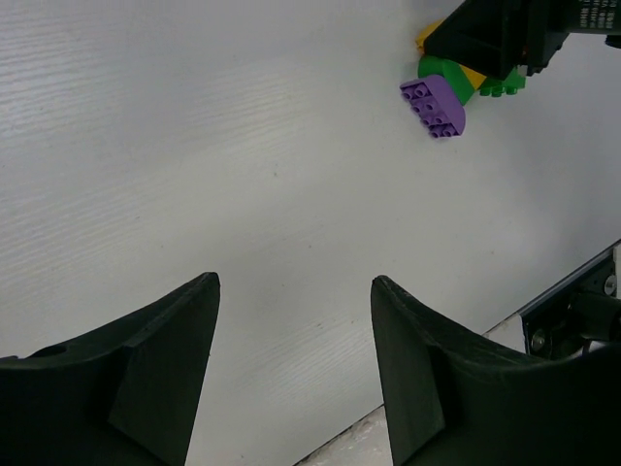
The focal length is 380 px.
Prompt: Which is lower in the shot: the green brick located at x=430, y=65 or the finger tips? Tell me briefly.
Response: The finger tips are lower in the shot.

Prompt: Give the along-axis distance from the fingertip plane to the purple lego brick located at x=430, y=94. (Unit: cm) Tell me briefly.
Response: Still 21.8 centimetres.

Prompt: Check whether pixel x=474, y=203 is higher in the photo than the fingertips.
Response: Yes.

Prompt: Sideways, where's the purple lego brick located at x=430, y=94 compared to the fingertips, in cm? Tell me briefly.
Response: Probably 10.9 centimetres right.

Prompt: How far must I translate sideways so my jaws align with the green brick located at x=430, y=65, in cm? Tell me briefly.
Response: Maybe 11.0 centimetres right.

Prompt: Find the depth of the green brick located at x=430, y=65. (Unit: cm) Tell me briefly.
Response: 32.3 centimetres, roughly.

